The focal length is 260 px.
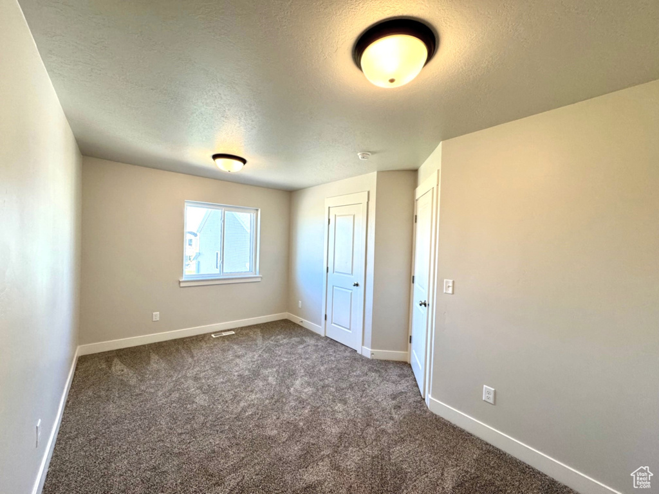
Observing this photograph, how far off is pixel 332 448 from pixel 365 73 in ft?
7.62

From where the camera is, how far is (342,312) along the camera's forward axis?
3.77 meters

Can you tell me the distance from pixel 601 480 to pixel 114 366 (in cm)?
414

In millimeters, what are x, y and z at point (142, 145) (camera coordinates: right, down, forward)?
(-1864, -1010, 2625)

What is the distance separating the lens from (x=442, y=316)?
2.23 meters

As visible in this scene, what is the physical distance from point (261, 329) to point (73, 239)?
2.58 m

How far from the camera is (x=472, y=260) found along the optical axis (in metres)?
2.07

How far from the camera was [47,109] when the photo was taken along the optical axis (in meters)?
1.55

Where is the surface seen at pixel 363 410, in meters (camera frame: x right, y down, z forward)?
(0.29, 1.42, 2.29)

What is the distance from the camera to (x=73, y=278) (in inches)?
103

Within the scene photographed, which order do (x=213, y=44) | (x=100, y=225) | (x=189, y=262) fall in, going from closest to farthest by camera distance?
(x=213, y=44)
(x=100, y=225)
(x=189, y=262)

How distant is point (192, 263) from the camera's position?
155 inches

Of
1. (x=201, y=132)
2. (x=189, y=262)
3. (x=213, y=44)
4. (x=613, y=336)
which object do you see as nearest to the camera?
(x=213, y=44)

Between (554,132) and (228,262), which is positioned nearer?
(554,132)

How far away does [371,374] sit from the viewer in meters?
2.90

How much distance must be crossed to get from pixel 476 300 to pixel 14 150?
274 centimetres

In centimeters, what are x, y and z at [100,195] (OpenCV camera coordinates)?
(-276, -62, 317)

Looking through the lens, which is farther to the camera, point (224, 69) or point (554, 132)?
point (554, 132)

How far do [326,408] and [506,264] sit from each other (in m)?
1.87

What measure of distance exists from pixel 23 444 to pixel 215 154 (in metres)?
2.50

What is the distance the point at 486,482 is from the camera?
1614 millimetres

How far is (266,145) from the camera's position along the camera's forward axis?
2520mm

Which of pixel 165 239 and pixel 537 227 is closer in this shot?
pixel 537 227
